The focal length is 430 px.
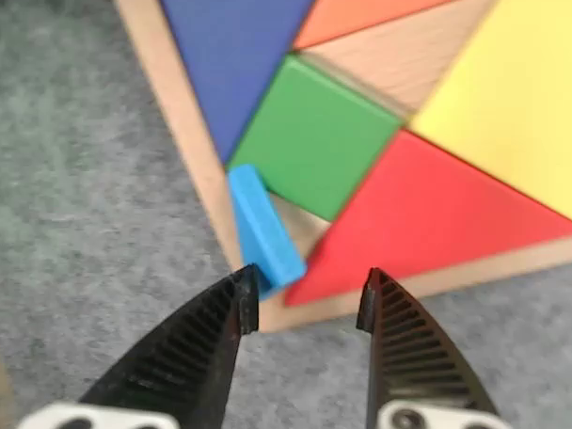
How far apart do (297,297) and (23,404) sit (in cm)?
12.7

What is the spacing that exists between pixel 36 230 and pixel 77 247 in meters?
0.01

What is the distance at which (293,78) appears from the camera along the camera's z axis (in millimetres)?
109

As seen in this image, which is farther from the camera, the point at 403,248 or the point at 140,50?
the point at 403,248

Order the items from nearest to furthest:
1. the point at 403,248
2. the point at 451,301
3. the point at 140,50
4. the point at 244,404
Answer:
the point at 140,50, the point at 403,248, the point at 451,301, the point at 244,404

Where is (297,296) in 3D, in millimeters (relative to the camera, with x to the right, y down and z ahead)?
(4, 27, 142)

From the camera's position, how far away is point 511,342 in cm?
17.1

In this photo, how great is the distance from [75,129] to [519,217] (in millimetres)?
134

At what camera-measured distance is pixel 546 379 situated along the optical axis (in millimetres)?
181

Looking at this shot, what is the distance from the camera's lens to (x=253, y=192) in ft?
0.37

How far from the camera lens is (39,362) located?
164 mm

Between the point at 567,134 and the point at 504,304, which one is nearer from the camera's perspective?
the point at 567,134

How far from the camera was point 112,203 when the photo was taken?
13.4 centimetres

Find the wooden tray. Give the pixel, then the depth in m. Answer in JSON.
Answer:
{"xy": [186, 128], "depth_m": 0.115}

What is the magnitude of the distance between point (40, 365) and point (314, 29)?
15.7cm

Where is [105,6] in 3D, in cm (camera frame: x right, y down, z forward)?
(-4.5, -5.2, 10.6)

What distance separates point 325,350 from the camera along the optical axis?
16.9 cm

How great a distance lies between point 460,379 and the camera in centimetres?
8.6
